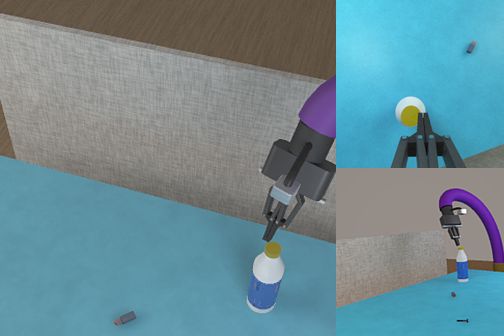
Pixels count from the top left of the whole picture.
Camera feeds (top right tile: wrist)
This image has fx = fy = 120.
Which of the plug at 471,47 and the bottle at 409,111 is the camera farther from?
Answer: plug
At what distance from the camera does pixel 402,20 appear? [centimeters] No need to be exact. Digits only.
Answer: 39
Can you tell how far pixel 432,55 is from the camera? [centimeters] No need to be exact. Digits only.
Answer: 38
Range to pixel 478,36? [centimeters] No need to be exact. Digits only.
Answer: 41
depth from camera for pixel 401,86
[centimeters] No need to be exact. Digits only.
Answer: 36
